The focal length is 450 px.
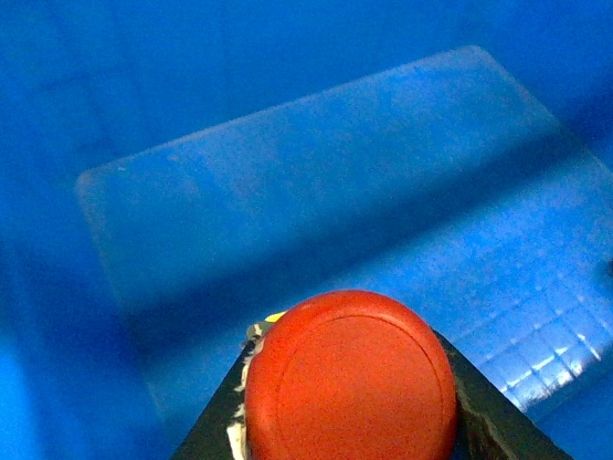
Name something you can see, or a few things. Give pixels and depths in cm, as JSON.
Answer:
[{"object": "round red cap", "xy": [351, 399], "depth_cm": 7.3}]

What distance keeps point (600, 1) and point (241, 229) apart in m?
0.312

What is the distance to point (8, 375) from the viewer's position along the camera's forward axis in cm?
10.4

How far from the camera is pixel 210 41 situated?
287 mm

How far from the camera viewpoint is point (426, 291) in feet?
1.006

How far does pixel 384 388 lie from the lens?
0.243ft

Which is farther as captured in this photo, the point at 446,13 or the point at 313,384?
the point at 446,13

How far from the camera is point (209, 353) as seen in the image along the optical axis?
0.269 m

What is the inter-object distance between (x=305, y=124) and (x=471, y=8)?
181 millimetres

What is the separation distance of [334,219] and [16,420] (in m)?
0.250

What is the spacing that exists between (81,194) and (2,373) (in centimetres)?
22.8

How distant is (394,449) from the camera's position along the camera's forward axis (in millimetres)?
71

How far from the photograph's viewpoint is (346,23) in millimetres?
336

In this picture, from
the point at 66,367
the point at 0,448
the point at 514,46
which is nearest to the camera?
the point at 0,448

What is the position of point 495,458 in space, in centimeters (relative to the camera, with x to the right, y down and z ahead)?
(2.9, 3.5, 6.6)

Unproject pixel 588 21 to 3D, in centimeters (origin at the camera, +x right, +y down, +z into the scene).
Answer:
(21.5, -16.0, 35.0)

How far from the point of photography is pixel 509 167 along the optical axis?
14.62 inches

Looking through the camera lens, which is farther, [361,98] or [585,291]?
[361,98]
